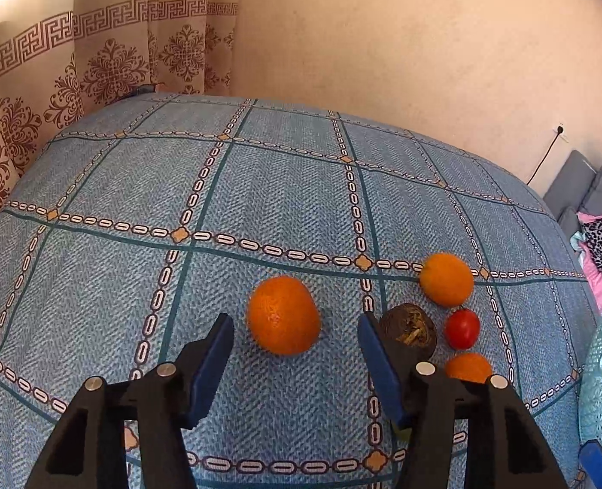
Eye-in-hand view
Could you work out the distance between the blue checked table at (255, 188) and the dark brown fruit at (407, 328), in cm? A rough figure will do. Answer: 15 cm.
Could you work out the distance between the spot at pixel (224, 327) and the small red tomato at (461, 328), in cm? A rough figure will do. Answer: 14 cm.
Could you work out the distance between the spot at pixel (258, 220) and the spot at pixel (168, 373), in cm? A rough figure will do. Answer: 13 cm.
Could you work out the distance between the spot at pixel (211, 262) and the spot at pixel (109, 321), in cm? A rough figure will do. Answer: 7 cm.
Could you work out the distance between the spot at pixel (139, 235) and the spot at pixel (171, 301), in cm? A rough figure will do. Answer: 6 cm.
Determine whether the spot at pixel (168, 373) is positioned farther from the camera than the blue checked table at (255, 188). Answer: No.
